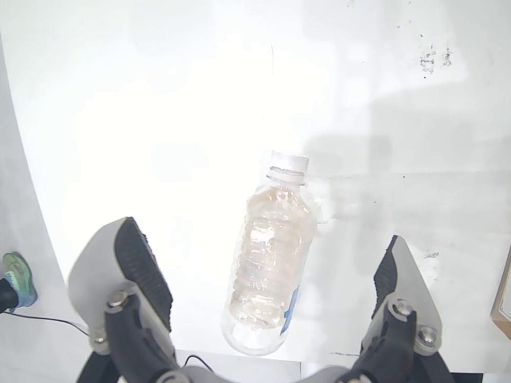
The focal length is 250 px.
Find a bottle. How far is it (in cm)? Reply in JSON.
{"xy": [278, 224], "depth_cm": 19.5}
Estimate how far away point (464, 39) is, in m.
0.174
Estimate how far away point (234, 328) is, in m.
0.220
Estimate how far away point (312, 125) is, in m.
0.212
